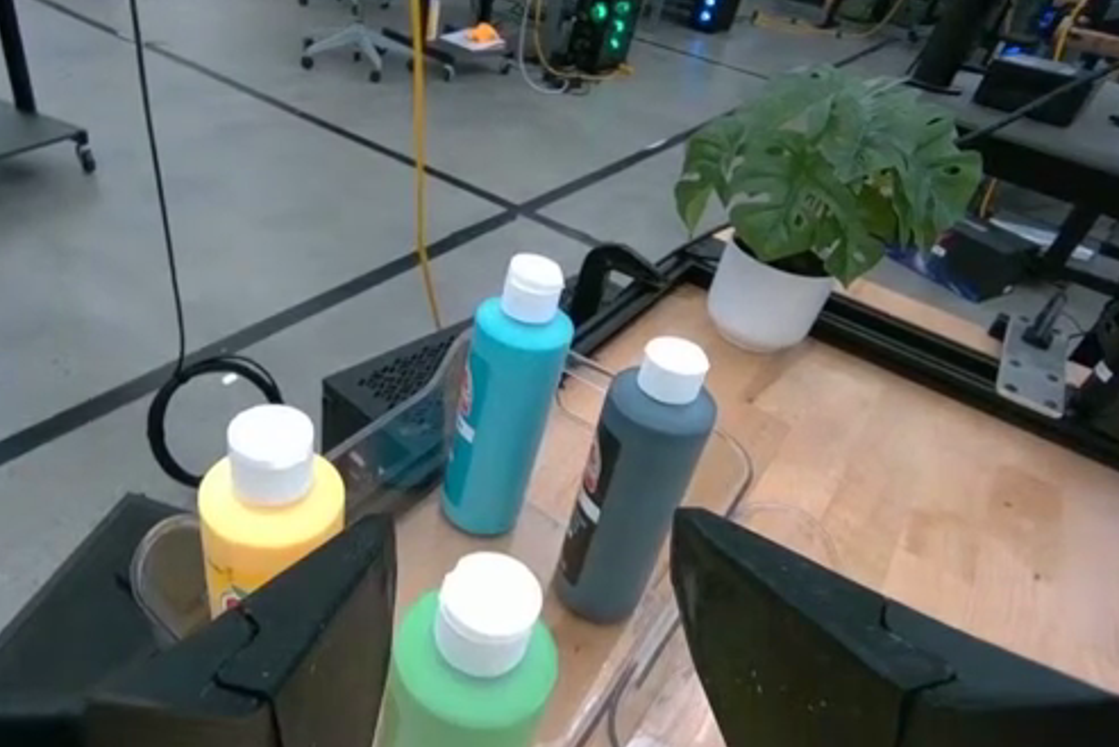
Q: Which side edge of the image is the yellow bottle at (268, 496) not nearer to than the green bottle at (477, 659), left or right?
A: right
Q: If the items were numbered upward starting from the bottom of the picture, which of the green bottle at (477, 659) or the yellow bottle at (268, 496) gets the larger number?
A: the yellow bottle
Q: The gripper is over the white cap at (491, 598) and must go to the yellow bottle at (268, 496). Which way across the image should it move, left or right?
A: left
